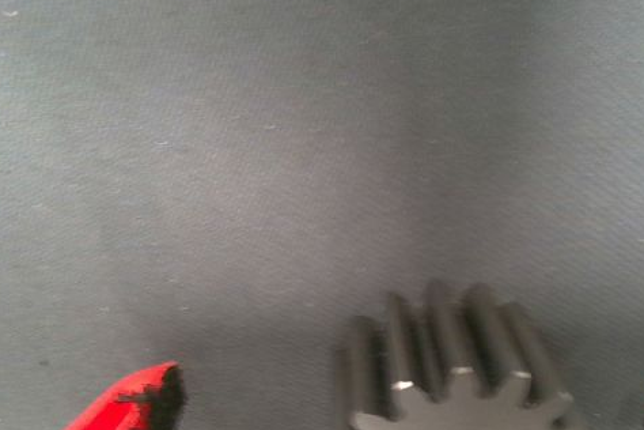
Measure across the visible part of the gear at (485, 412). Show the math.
Actual size ≈ 3.8 cm
Edges: (337, 412), (574, 412)
Apparent size = 574 - 337 = 237 px
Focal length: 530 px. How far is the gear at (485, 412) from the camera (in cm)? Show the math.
Distance = focal length × actual size / apparent size = 530 × 3.8 / 237 = 8.5 cm
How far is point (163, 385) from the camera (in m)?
0.09
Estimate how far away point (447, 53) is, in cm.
7.9
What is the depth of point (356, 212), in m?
0.09
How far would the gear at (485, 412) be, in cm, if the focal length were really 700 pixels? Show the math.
Distance = focal length × actual size / apparent size = 700 × 3.8 / 237 = 11.2 cm
